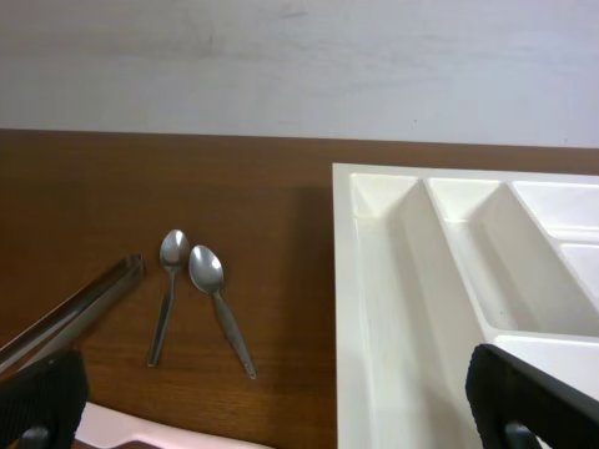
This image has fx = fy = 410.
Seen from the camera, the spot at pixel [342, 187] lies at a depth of 41 cm.
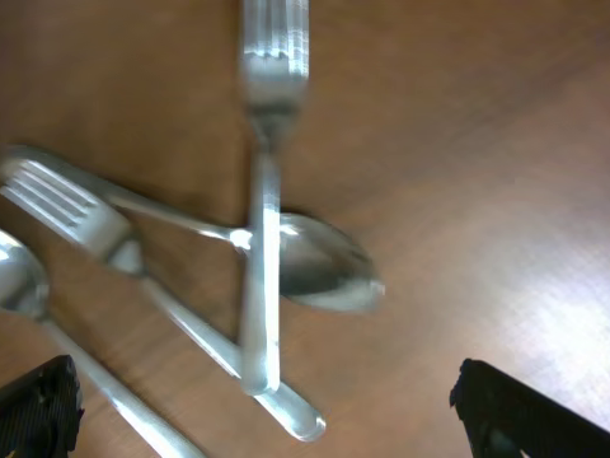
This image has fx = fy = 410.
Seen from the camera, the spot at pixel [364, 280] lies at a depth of 18 cm.
